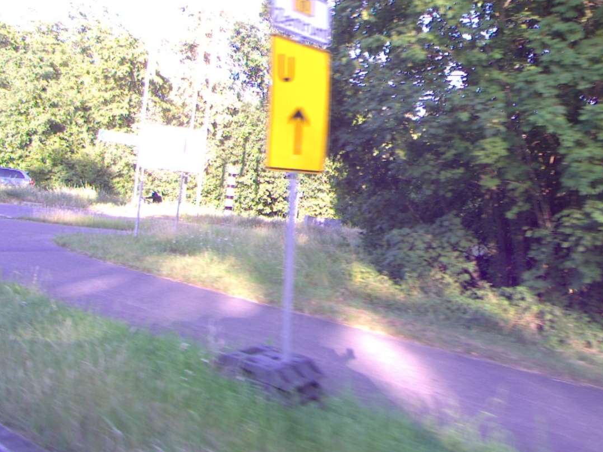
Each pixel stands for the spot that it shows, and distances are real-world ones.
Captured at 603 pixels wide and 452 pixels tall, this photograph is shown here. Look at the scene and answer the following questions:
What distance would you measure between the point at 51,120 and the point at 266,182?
1793 cm

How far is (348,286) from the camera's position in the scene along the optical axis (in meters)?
9.26

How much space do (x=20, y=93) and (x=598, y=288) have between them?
167ft

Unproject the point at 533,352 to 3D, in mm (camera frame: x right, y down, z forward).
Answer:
(2884, 1522, 6504)

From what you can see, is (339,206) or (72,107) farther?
(72,107)

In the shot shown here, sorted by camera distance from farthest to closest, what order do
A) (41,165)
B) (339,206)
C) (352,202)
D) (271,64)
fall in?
(41,165)
(339,206)
(352,202)
(271,64)

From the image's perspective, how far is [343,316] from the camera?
7.51 metres

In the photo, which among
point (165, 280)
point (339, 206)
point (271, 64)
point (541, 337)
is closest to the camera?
point (271, 64)

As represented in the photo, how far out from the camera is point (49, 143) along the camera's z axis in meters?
50.4

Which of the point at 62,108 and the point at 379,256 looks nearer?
the point at 379,256

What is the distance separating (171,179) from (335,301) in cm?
4613

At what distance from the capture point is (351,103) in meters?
9.37

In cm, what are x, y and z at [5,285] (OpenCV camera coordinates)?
(-347, 70, 734)

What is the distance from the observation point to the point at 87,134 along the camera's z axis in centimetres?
5403

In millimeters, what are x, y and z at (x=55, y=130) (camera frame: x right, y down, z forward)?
(-20630, -7866, 51941)

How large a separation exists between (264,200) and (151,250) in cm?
4047

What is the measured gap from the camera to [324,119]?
4.19 m

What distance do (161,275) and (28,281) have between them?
7.16 feet

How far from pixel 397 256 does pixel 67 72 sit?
2402 inches

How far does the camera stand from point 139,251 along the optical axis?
1255 cm

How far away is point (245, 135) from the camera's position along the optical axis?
5072 centimetres

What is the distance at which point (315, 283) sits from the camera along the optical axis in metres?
9.80

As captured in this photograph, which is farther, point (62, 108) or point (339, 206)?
point (62, 108)
